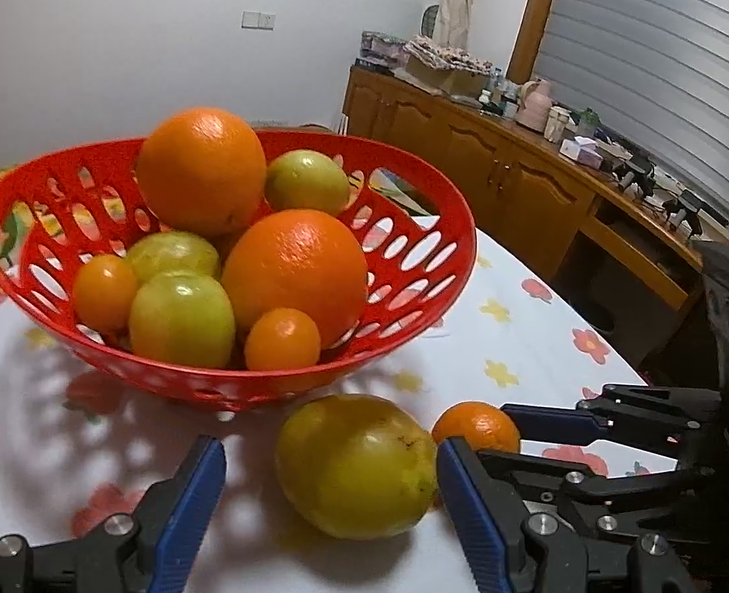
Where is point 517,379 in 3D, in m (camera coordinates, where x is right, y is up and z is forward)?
(0.109, -0.057, 0.272)

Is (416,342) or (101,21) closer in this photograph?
(416,342)

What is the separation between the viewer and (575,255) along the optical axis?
1.34 meters

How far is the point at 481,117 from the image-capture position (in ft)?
4.87

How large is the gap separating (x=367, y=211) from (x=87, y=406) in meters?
0.22

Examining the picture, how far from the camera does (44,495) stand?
4.88 inches

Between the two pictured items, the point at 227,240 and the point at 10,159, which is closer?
the point at 227,240

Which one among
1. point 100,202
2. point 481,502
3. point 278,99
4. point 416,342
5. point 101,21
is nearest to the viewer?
point 481,502

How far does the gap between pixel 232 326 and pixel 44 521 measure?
0.422ft

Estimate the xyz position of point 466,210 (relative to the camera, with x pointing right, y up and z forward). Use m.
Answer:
(0.054, 0.045, 0.207)

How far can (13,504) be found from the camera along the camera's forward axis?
0.11 m

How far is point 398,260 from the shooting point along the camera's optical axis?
239mm

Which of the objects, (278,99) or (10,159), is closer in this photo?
(10,159)

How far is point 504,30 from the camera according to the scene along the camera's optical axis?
5.403ft

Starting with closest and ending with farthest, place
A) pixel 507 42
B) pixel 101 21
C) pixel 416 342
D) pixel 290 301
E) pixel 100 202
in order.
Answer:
pixel 290 301, pixel 100 202, pixel 416 342, pixel 101 21, pixel 507 42

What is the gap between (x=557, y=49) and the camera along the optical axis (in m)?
1.53

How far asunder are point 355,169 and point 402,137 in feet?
5.68

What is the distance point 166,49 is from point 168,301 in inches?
76.41

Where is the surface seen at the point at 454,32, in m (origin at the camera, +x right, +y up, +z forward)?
(0.486, 1.370, 1.750)

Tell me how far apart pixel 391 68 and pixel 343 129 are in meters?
0.50

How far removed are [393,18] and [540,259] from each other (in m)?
1.64

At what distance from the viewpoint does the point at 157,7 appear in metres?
1.31

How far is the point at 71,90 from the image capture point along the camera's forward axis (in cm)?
131.1
